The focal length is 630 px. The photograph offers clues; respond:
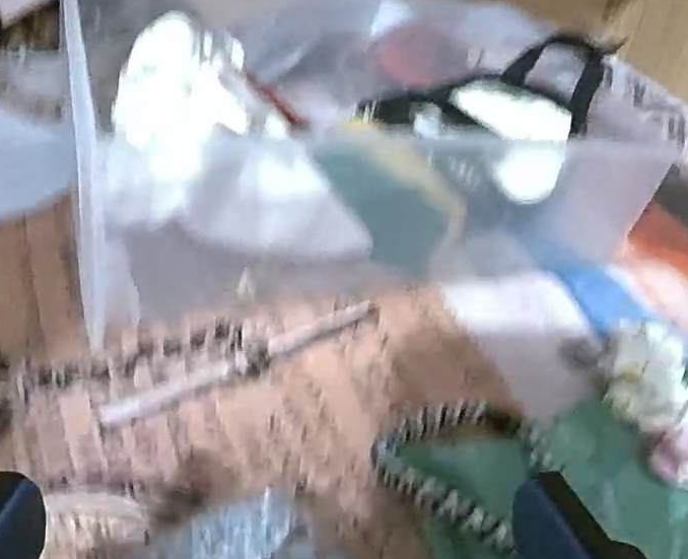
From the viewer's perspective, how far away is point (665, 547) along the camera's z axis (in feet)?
0.503

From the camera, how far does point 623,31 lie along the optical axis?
498 millimetres

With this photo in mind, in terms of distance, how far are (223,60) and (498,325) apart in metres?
0.144

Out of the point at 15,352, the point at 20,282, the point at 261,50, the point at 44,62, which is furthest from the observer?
the point at 261,50

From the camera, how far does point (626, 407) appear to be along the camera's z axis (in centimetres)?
17.9

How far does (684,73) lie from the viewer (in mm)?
447

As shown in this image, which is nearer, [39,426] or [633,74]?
[39,426]

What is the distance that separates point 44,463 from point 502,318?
0.581 feet

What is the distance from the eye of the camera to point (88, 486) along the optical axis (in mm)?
157

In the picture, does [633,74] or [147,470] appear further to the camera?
[633,74]

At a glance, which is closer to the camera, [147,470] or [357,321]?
[147,470]

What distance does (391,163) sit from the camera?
19.2 cm

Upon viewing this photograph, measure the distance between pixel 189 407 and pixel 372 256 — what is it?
3.29 inches

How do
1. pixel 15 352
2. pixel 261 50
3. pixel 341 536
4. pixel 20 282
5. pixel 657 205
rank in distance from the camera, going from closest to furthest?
pixel 341 536
pixel 15 352
pixel 20 282
pixel 261 50
pixel 657 205

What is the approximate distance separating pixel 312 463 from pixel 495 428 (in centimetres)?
5.6

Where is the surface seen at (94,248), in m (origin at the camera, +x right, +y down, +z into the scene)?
(-0.070, -0.009, 0.166)

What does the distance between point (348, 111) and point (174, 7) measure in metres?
0.120

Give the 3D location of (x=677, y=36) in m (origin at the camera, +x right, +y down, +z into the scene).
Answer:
(0.285, -0.206, 0.444)

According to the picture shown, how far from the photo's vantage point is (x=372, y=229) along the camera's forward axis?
21.2 cm

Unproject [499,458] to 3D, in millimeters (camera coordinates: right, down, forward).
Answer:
(45, 50, 170)

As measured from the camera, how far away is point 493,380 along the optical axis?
219 mm

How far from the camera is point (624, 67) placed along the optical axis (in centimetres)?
50.3

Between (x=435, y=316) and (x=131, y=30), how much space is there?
20.3 centimetres
